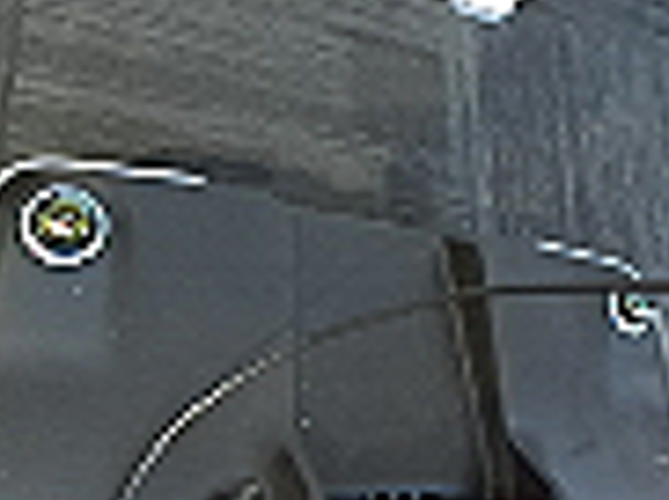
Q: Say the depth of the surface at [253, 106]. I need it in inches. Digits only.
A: 33.1
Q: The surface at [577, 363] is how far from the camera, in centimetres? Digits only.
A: 62.0
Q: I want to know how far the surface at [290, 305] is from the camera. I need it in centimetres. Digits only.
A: 50.6
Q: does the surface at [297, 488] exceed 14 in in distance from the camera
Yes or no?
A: yes
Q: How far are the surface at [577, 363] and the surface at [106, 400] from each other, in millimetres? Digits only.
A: 422
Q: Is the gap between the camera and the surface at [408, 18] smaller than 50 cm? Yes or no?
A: no
